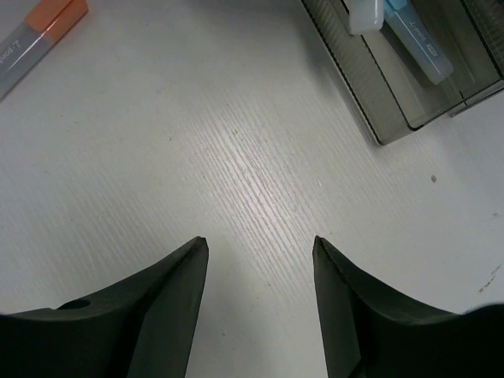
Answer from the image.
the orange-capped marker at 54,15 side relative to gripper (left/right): left
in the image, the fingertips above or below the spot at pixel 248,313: above
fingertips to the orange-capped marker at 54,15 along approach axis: 18.8 cm
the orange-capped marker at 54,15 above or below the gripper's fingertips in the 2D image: above
